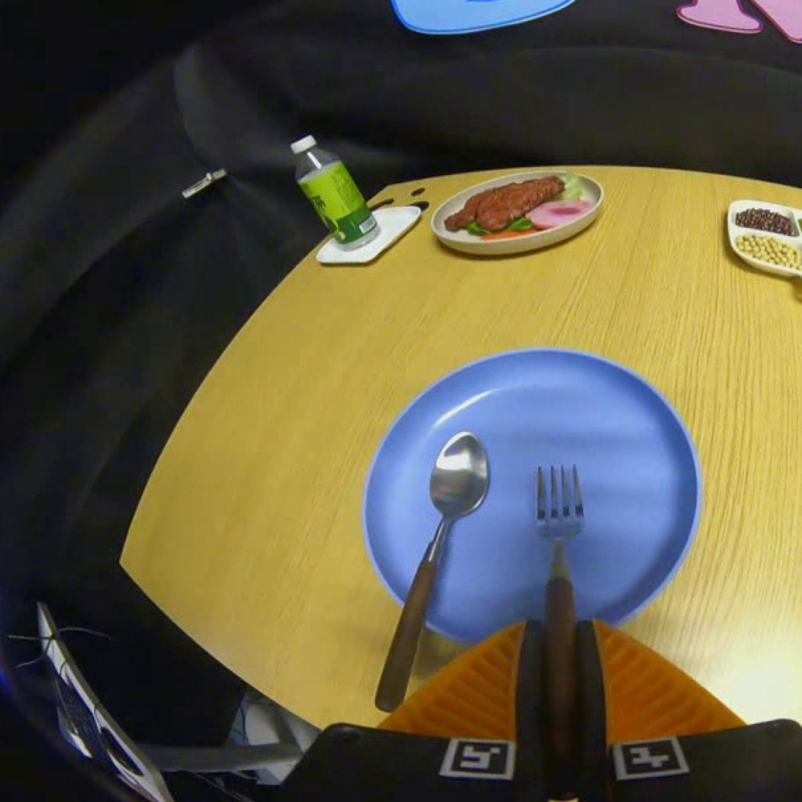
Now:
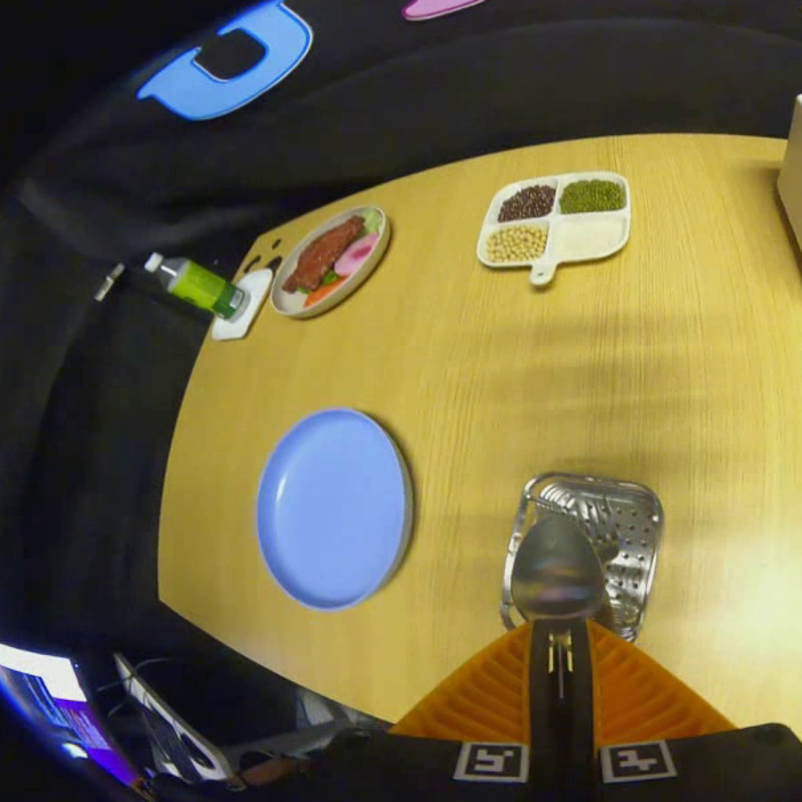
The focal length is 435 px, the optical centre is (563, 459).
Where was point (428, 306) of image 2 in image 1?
[670, 282]
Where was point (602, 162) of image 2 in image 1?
out of view
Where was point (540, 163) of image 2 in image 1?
[757, 193]
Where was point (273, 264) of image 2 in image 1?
[419, 205]
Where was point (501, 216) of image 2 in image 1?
[743, 223]
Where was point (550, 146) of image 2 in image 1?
[759, 183]
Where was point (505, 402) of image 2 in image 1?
[791, 398]
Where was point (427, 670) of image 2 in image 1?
hidden
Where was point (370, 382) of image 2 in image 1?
[592, 339]
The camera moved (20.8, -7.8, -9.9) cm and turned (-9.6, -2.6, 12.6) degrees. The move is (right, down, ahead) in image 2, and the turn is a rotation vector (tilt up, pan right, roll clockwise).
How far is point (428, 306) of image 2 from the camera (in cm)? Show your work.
Match in image 1: (670, 282)
Lens distortion: too large to triangulate
Estimated depth ≈ 42.2 cm
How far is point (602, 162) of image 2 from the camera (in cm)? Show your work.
Match in image 1: out of view, so can't triangulate
Estimated depth ≈ 42.6 cm
